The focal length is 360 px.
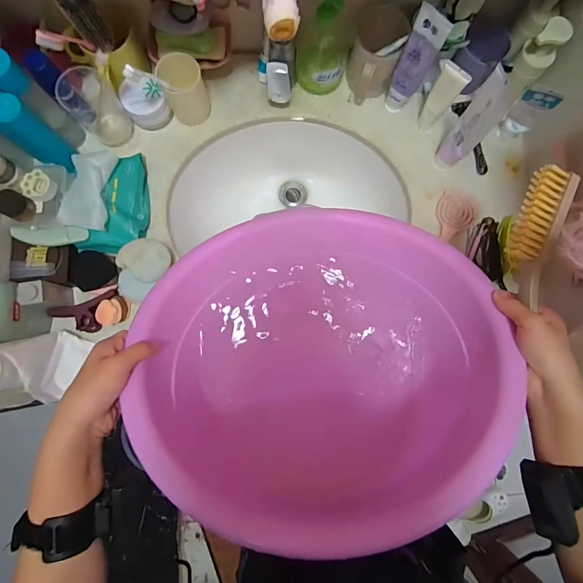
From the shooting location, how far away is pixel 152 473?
0.304m

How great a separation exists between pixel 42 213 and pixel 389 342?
0.569 metres

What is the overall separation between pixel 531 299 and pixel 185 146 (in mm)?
574

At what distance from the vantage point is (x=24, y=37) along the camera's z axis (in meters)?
0.561

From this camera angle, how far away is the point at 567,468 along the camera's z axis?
0.314 metres

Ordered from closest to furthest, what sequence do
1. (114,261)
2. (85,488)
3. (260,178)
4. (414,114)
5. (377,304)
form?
(85,488)
(377,304)
(114,261)
(414,114)
(260,178)

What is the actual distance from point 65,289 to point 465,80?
69.0cm

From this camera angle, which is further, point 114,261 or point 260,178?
point 260,178

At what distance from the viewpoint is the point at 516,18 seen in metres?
0.566

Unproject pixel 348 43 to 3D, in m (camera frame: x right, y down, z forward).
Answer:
(0.093, -0.398, 0.577)

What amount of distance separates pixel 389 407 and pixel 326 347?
12.3 cm

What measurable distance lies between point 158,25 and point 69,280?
0.419 metres

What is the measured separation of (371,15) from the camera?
557 millimetres

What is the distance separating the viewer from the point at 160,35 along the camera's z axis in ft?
1.891

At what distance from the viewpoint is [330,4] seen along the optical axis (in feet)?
1.731

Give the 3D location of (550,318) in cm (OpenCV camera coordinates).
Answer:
(25.7, 2.7, 34.2)

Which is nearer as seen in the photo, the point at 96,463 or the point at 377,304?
the point at 96,463

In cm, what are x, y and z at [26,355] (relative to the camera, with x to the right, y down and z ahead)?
(-36.6, 8.9, 50.6)

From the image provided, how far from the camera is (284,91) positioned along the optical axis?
60.8cm

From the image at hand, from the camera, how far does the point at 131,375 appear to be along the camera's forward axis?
0.359 meters

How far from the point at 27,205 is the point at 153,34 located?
33.2cm

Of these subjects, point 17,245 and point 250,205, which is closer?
point 17,245

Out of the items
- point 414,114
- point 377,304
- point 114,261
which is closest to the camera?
point 377,304
